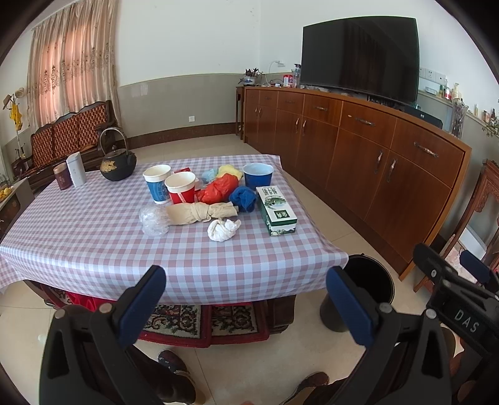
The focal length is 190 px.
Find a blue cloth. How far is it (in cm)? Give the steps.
Position in the image: (243, 197)
Edge pixels: (234, 189), (254, 208)
Size in the image = √((254 - 234)² + (208 - 189)²) = 28 px
True size ≈ 5.8 cm
Depth = focal length × true size / size in the image = 190 × 5.8 / 28 = 39.4 cm
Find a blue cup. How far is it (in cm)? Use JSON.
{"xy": [255, 179], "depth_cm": 48.2}
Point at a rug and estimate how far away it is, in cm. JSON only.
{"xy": [175, 325], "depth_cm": 51.2}
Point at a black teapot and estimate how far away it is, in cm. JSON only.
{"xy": [118, 163], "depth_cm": 53.4}
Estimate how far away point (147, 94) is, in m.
2.029
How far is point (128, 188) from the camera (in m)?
0.534
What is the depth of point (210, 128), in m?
2.670
